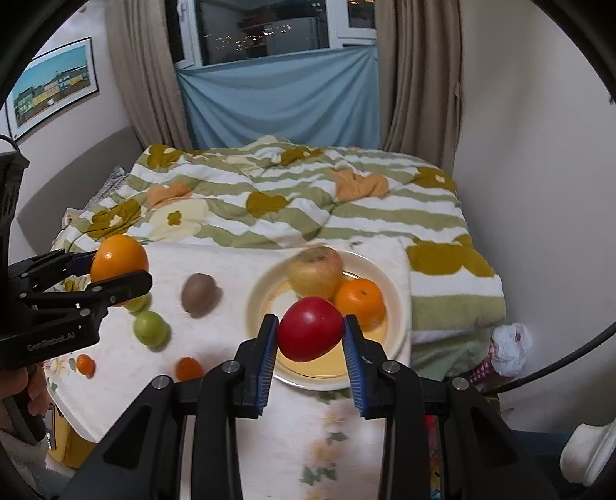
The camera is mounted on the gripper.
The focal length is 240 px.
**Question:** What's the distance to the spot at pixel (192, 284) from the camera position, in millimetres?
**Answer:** Somewhere near 306 millimetres.

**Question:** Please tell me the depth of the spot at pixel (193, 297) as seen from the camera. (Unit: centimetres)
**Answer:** Roughly 29.8 centimetres.

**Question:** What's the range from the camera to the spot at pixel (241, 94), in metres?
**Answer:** That's 1.192 metres.

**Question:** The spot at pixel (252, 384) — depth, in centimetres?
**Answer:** About 6.9 centimetres.

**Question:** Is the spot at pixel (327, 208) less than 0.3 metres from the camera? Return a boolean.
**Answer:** false

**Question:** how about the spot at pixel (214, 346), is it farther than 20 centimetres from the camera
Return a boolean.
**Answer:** true

